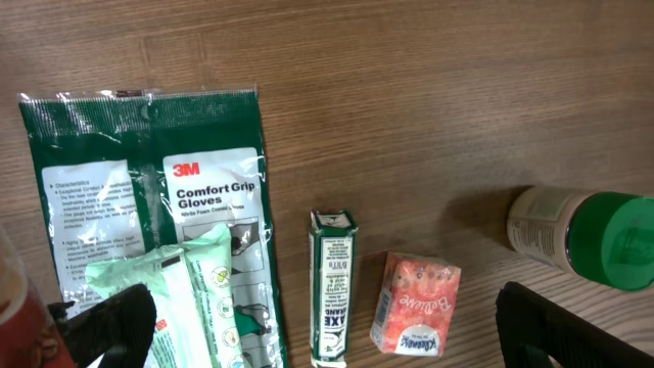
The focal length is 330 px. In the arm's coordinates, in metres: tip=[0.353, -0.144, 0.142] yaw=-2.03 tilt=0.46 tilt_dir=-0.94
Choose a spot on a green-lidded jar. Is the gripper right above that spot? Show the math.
Green-lidded jar: at (582, 230)
Spot straight below the gripper: (279, 218)
Offset right in the picture ≈ 0.201 m
Offset up in the picture ≈ -0.002 m
Picture right, in the arm's axes = (cos(yaw), sin(yaw)) = (cos(-2.03), sin(-2.03)) = (-0.443, -0.896)
Picture up, in the arm's axes = (-sin(yaw), cos(yaw)) = (0.896, -0.443)
Move = offset right × picture right + offset up × picture up = 0.201 × (-0.443, -0.896) + (-0.002) × (0.896, -0.443) = (-0.091, -0.179) m
Goal = tip + move = (0.353, -0.144) + (-0.091, -0.179) = (0.262, -0.323) m
Distance to move = √((-0.091)² + (-0.179)²) = 0.201 m
Lined up (within 0.02 m)? 0.201 ≥ 0.02, so no
